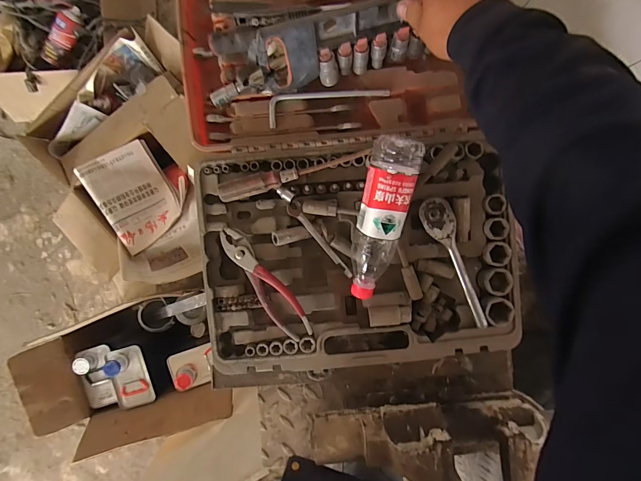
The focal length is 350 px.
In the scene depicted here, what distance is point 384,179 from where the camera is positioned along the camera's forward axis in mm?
423

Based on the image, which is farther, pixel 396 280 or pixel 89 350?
pixel 89 350

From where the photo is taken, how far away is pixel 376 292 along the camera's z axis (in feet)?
1.720

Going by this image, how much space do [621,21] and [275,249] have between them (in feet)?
2.150

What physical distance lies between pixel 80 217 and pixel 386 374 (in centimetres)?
92.5

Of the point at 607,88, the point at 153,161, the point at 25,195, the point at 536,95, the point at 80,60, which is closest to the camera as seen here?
the point at 607,88

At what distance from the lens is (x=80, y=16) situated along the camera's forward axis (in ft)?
3.557

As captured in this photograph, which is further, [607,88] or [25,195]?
[25,195]

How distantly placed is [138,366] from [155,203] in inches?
18.36

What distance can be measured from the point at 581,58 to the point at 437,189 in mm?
269

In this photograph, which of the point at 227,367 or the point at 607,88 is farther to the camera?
the point at 227,367

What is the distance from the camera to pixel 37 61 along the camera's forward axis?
109.5 cm

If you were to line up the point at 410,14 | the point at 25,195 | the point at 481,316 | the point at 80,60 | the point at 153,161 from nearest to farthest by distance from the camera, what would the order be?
1. the point at 410,14
2. the point at 481,316
3. the point at 153,161
4. the point at 80,60
5. the point at 25,195

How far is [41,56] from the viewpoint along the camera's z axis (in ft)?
3.582

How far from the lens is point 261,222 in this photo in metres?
0.513

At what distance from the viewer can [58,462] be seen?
1.338m

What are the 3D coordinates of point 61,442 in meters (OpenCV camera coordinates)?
(-1.002, 0.782, 1.342)

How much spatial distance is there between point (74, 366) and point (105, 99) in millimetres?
792

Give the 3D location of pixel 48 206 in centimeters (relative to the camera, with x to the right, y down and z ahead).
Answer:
(-102.9, -12.7, 131.2)

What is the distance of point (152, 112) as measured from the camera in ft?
3.116

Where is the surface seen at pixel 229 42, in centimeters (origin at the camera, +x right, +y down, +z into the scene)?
(-12.5, -27.4, 47.8)

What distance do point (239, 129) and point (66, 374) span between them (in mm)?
965

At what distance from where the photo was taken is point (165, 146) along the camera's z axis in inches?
37.38
